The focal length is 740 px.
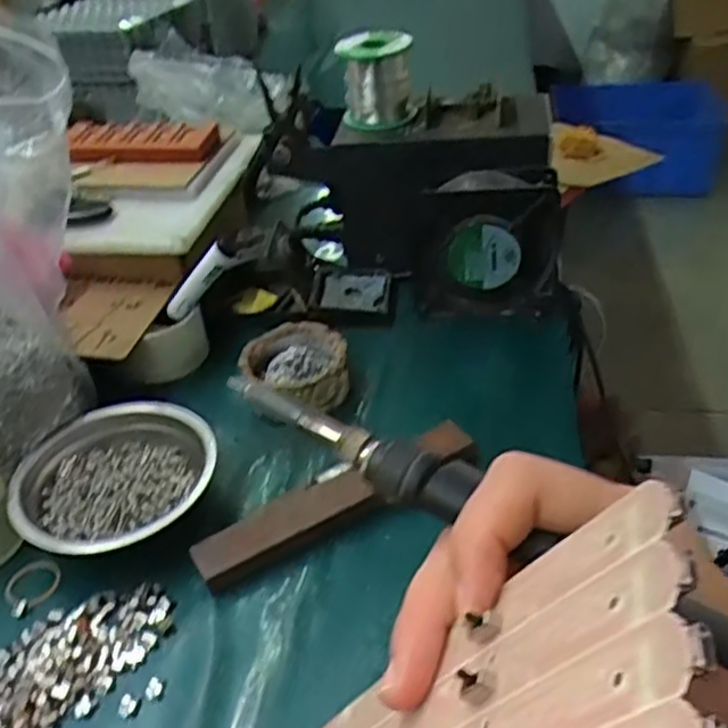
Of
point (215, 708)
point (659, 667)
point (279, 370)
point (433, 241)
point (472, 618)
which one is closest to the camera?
point (659, 667)

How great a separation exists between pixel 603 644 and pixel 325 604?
0.992ft

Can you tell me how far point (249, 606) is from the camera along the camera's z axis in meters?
0.437

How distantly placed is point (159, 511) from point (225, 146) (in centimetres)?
45.9

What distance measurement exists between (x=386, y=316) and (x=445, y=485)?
46.3cm

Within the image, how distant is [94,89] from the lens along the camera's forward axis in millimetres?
1241

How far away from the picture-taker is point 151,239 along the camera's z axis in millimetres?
648

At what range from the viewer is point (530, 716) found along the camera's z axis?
15.6 cm

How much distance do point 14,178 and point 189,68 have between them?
16.43 inches

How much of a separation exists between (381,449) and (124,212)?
0.532 m

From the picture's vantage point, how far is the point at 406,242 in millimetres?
686

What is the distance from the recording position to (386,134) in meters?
0.701

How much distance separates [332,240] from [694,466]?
1.914ft

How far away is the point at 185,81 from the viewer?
81.9cm

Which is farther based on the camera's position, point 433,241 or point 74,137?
point 74,137

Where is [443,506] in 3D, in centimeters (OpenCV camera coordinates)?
(2.4, 4.3, 22.3)

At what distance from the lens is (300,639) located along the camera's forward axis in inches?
16.47

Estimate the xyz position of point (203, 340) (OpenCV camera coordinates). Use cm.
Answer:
(-14.0, -2.0, 64.8)

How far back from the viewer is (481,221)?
634 mm

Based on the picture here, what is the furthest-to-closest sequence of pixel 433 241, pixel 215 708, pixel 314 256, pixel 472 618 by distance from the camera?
pixel 314 256 > pixel 433 241 > pixel 215 708 > pixel 472 618

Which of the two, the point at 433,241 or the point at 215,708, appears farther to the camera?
the point at 433,241

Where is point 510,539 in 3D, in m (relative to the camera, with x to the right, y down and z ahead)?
(0.039, 0.047, 0.199)
